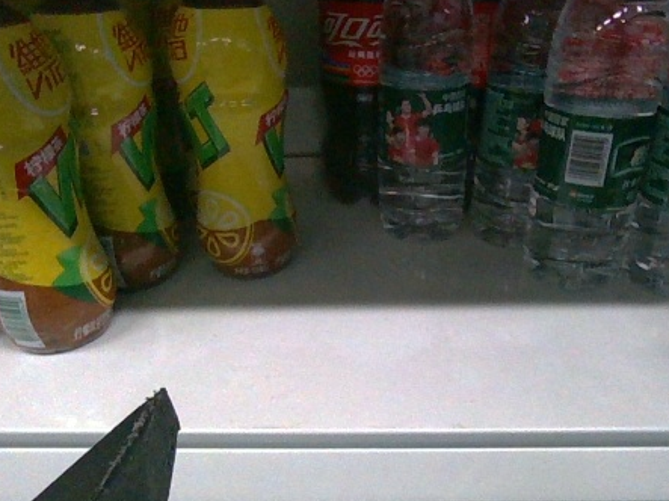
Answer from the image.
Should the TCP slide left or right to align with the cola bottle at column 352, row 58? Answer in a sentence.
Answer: Aligning the TCP with the cola bottle at column 352, row 58 requires a shift to the left.
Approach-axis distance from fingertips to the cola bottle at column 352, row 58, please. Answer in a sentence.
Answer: Along the gripper's pointing direction, the cola bottle at column 352, row 58 lies ahead of the fingertips by 396 millimeters.
